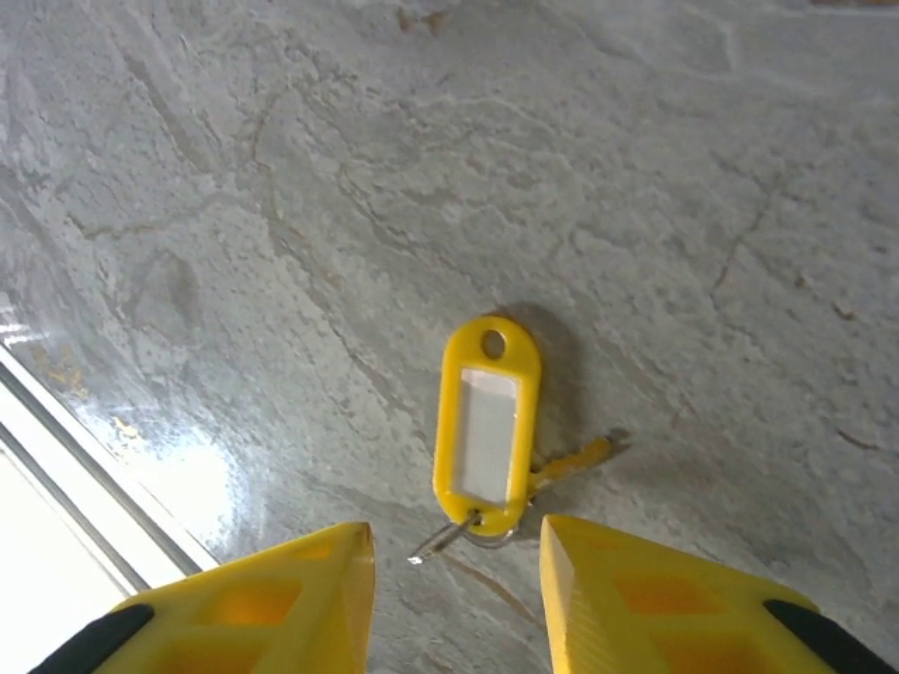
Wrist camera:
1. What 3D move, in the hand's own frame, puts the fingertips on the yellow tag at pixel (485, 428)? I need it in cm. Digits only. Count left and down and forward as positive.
[-0.6, -0.5, +2.8]
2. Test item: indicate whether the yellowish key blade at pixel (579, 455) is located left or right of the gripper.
right
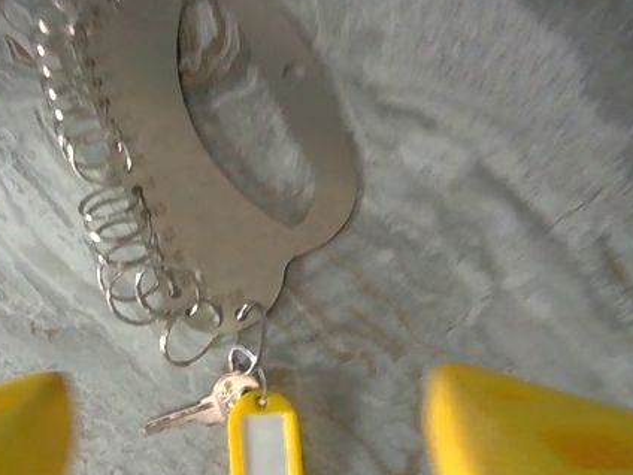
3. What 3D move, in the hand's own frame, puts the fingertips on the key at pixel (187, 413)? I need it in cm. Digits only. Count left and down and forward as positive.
[+2.0, +7.8, +6.9]
